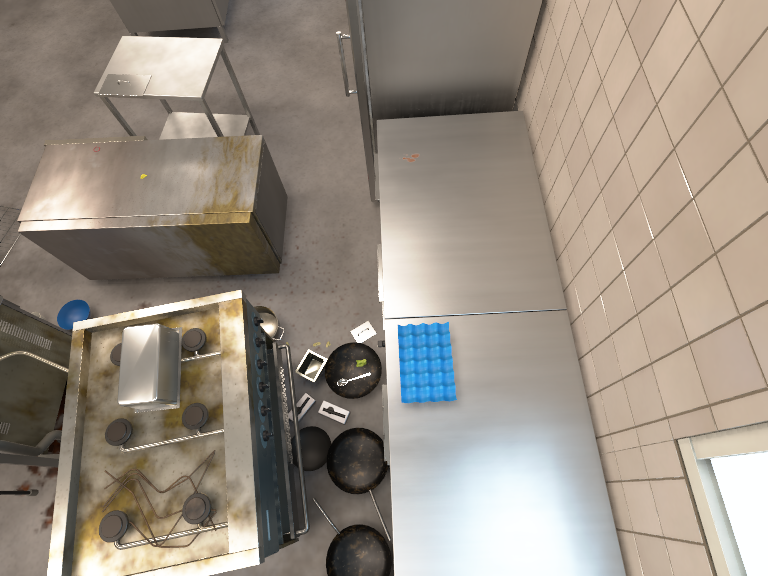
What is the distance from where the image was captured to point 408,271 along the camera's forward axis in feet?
6.158

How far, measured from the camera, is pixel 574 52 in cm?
159.3

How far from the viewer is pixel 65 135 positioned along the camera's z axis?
3496 mm

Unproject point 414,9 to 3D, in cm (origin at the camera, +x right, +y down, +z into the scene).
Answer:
(12.5, -114.1, 183.6)

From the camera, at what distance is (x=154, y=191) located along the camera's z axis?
2.470m

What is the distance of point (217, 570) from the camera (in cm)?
147.7

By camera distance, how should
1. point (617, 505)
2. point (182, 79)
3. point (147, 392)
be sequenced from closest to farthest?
point (617, 505) < point (147, 392) < point (182, 79)

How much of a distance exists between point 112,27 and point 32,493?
3.838 m

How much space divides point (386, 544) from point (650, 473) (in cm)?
141.4

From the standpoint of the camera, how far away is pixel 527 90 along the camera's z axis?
7.044 feet

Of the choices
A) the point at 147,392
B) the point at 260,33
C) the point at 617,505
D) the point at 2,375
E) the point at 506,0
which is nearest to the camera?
the point at 617,505

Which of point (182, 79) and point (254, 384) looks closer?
point (254, 384)

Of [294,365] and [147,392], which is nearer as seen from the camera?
[147,392]

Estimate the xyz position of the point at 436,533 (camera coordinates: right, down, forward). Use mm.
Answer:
(172, 807, 1473)

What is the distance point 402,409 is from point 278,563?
1238 mm

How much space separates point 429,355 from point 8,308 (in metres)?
2.125

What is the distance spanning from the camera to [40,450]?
7.560ft

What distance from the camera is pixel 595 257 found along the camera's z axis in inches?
59.56

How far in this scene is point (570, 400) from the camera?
5.341 feet

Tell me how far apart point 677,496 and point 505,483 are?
534mm

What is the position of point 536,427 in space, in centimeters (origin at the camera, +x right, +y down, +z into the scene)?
(54.3, 49.6, 159.5)

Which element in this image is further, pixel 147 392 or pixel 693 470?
pixel 147 392

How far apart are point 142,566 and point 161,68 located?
2.498 m
